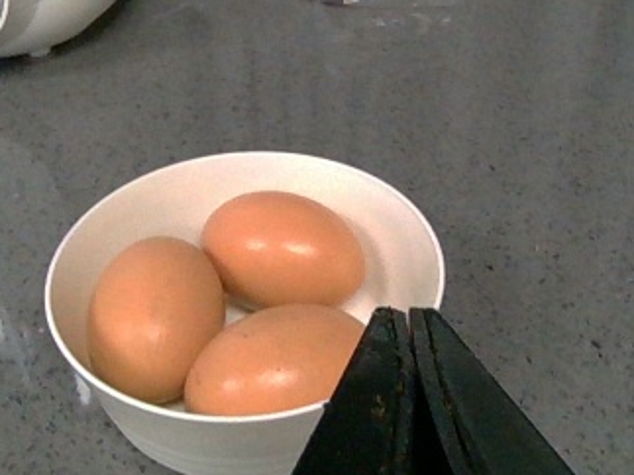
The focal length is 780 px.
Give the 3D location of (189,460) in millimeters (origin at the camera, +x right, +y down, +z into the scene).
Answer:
(-34, 59, 215)

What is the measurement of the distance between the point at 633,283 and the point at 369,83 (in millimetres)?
189

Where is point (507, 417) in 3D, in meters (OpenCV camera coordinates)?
(0.019, 0.018, 0.079)

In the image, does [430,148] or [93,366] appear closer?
[93,366]

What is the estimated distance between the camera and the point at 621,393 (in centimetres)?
25.6

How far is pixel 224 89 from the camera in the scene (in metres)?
0.42

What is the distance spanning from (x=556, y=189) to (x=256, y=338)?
0.18m

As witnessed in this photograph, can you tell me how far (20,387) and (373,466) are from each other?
0.699 ft

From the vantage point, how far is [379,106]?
40.6 centimetres

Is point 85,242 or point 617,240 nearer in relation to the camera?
point 85,242

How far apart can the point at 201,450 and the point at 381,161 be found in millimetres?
191

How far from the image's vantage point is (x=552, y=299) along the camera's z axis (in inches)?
11.42

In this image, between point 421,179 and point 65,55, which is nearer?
point 421,179

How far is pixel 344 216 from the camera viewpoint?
272 mm

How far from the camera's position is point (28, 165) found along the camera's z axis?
363mm

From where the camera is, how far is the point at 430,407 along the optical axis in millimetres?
81

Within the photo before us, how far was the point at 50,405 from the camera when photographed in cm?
25.4
